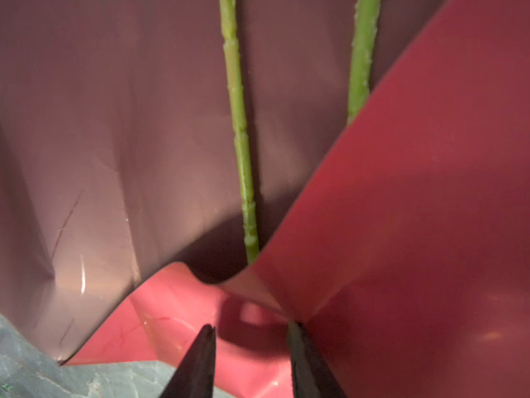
[request] Determine how far the end effector tips are from the green stem at pixel (230, 14).
[reply] 106 mm.
